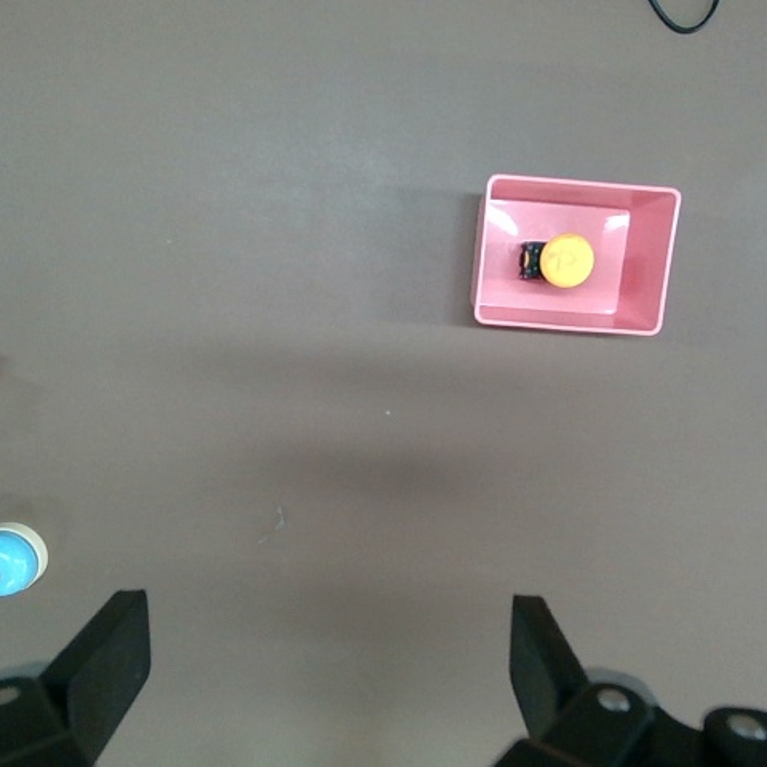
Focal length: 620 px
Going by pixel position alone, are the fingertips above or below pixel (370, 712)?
Above.

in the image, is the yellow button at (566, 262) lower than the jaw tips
No.

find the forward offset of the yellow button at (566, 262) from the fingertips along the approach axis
Roughly 29.9 centimeters.

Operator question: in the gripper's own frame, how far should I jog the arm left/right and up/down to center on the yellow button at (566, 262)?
Right by 15.2 centimeters, up by 11.5 centimeters.

